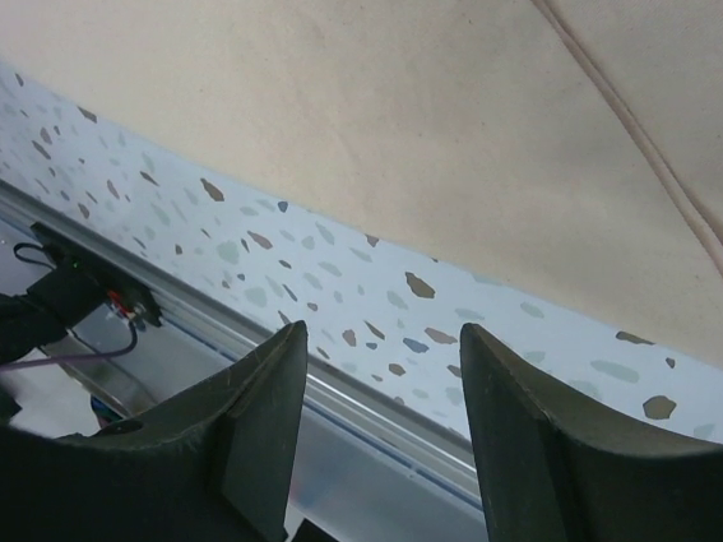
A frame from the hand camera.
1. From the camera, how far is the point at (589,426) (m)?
0.070 metres
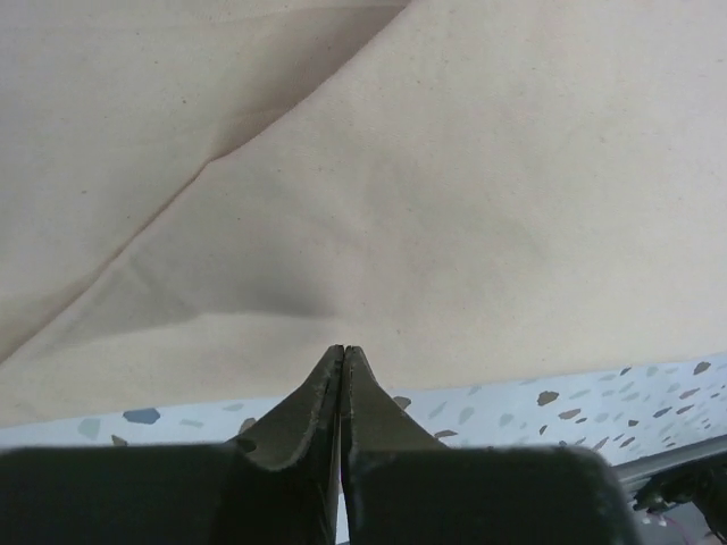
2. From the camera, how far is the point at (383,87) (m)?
0.122 metres
